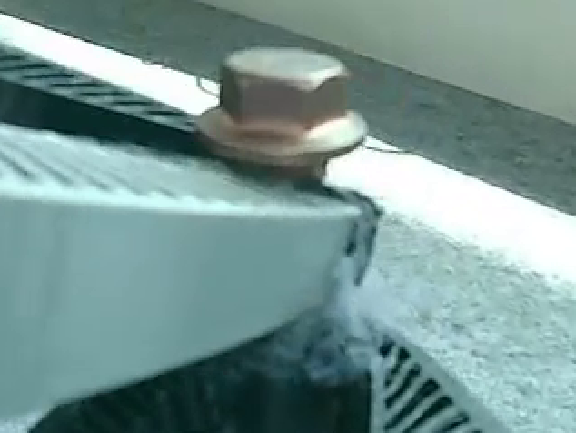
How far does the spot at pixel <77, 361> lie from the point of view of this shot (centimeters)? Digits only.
6.9
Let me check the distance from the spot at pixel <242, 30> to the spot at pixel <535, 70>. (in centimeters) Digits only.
22.3
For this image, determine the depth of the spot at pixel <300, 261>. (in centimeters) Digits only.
9.3
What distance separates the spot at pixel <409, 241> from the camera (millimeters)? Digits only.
385
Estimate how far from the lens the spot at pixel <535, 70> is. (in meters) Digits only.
0.501
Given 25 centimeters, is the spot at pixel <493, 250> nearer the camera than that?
no
